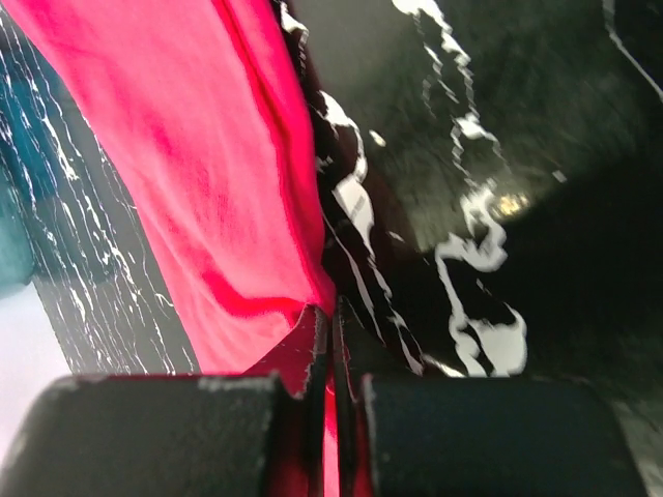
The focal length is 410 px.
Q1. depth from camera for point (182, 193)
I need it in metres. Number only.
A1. 0.177

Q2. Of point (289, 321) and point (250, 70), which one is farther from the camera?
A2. point (289, 321)

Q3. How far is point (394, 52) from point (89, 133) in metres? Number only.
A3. 0.252

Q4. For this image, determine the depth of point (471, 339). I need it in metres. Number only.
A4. 0.118

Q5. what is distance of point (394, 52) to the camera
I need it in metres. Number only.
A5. 0.108

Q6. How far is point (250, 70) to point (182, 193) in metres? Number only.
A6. 0.067

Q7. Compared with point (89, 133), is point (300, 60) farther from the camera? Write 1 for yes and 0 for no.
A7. 0

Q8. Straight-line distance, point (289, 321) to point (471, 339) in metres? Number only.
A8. 0.068

